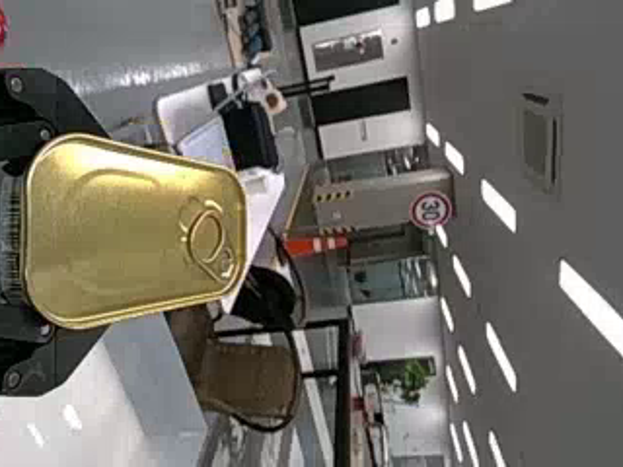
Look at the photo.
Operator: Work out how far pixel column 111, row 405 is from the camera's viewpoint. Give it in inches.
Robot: Looks like 18.5 inches.
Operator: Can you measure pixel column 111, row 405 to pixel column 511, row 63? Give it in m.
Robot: Estimated: 4.705 metres.
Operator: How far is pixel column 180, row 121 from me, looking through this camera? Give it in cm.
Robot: Pixel column 180, row 121 sits about 104.5 centimetres away.
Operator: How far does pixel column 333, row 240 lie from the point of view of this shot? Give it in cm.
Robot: Around 471.6 centimetres.
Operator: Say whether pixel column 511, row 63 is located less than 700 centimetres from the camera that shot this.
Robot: Yes
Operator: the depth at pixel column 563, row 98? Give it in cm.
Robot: Looks like 332.7 centimetres.
